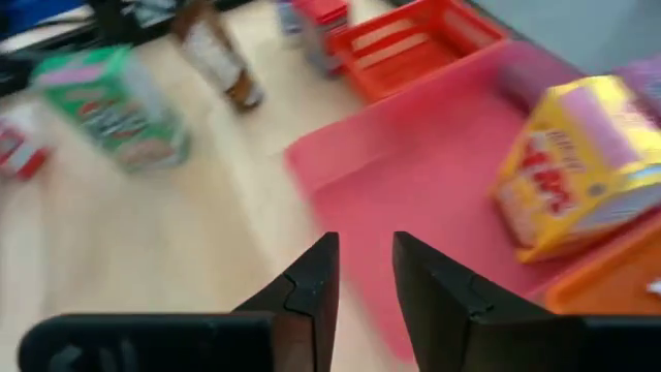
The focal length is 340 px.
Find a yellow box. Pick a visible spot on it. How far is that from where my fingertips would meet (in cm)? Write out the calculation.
Where the fingertips would meet: at (364, 246), depth ≈ 10.9 cm
Yellow box: at (579, 184), depth ≈ 19.0 cm
Ahead = object depth − fingertip depth = 19.0 − 10.9 = 8.1 cm
Right of the fingertips ≈ 13.1 cm
Down from the fingertips ≈ -2.1 cm
Straight-line distance = √(ahead² + right² + down²) = √(8.1² + 13.1² + (-2.1)²) = 15.5 cm
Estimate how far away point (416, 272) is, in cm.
8.2
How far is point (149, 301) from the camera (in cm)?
28.9
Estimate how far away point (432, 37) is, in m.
0.413
